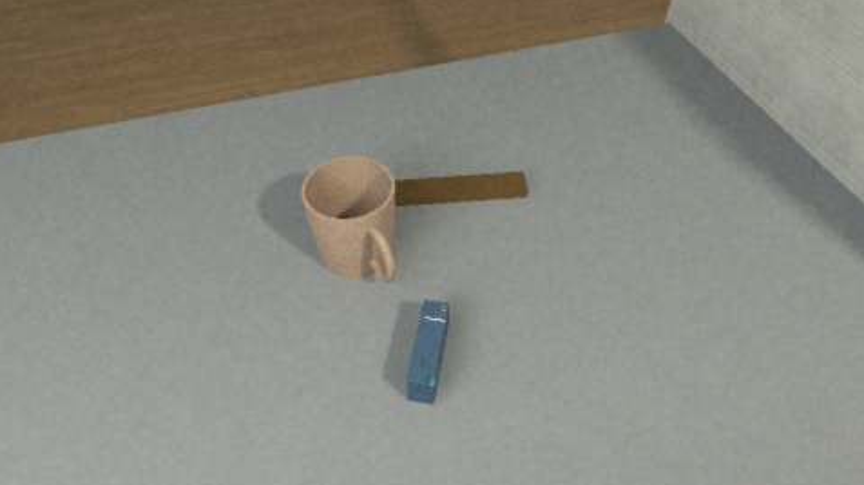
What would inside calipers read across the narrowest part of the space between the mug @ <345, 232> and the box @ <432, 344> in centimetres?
4 cm

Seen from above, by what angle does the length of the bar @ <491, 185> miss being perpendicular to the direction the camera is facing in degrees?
5°

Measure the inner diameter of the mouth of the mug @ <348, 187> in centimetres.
9 cm

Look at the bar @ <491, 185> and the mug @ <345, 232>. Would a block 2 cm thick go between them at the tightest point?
Yes

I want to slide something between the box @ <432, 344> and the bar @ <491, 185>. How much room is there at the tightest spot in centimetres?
17 cm

